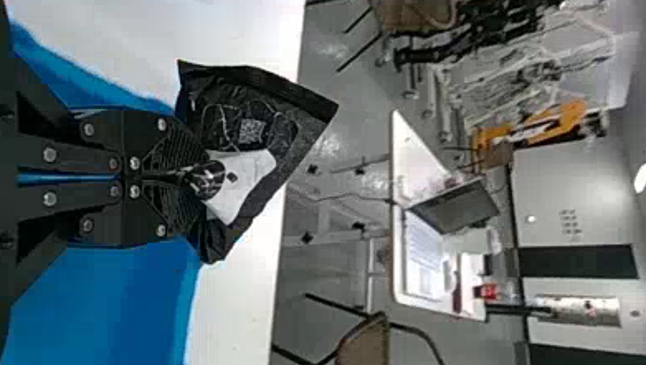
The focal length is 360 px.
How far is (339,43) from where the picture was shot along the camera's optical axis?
2501mm

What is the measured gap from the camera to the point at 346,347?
1.202 metres

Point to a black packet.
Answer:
(309, 111)

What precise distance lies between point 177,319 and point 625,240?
8.584 m

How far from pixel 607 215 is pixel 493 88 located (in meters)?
4.037

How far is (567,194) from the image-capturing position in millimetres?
7118

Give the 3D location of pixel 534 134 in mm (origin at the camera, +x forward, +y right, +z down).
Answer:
(5804, 3413, -778)

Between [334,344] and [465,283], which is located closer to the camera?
[465,283]

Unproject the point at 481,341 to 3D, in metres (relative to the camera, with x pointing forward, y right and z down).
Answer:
(4.959, 2.167, 2.174)

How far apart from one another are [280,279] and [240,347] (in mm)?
1271

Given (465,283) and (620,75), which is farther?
(620,75)

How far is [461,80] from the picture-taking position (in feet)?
16.919

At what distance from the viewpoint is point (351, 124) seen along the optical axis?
2.482 m

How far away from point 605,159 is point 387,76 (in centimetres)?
610.3

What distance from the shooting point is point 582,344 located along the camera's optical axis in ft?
22.434

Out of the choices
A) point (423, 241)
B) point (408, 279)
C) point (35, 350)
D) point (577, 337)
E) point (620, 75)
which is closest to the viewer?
point (35, 350)

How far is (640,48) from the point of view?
17.962 ft

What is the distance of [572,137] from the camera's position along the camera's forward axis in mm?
7196
